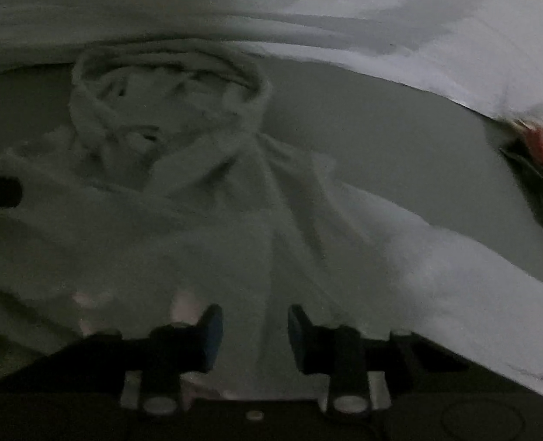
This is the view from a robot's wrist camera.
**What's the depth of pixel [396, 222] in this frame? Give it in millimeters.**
Its depth is about 278mm.

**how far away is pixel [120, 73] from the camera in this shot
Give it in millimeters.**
Pixel [120, 73] sits about 351mm away.

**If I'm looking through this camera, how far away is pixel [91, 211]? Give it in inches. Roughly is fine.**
9in from the camera.

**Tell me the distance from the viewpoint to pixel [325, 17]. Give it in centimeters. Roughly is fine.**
Roughly 36cm from the viewpoint.

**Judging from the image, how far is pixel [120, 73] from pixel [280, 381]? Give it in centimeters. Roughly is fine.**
The distance is about 39cm.

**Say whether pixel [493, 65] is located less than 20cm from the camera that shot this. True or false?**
false

